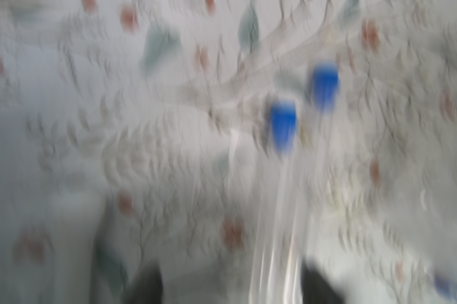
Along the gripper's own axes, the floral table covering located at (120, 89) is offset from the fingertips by 6 cm left, 6 cm up and 7 cm forward.
